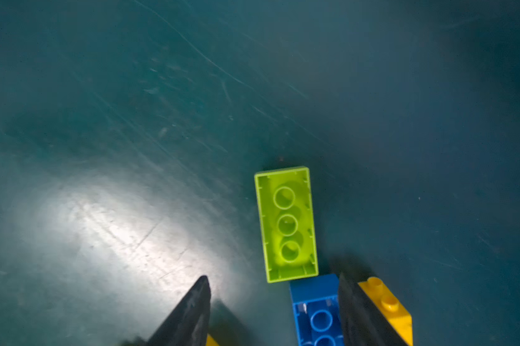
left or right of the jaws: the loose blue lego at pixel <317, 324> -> right
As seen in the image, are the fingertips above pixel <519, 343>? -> Yes.
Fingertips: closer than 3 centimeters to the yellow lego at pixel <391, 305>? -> No
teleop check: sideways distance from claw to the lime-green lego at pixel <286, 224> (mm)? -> I'd say 12 millimeters right.
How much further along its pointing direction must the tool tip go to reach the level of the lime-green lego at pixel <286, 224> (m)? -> About 0.039 meters.
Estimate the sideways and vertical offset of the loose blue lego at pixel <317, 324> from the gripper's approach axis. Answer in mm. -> Move the gripper 30 millimeters right and 48 millimeters down.
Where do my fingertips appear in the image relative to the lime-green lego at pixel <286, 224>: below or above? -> The fingertips appear below the lime-green lego at pixel <286, 224> in the image.
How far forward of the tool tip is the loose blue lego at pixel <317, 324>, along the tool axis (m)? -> 0.012 meters from the fingertips.
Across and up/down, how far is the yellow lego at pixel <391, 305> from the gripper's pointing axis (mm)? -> The sideways and vertical offset from the gripper's axis to the yellow lego at pixel <391, 305> is 70 millimeters right and 32 millimeters down.
